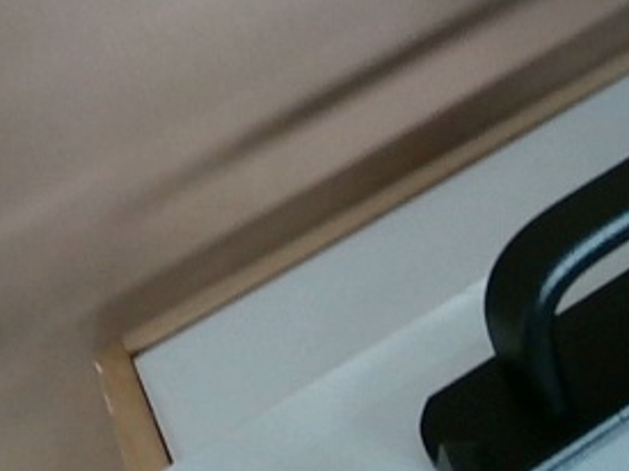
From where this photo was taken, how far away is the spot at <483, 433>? 195 millimeters
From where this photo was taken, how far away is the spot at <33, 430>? 317 millimeters
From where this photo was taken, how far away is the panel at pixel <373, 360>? 249 millimeters
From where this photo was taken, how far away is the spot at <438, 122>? 333 millimeters
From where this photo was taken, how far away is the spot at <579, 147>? 316 millimeters
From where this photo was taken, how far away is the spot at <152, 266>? 309 millimeters
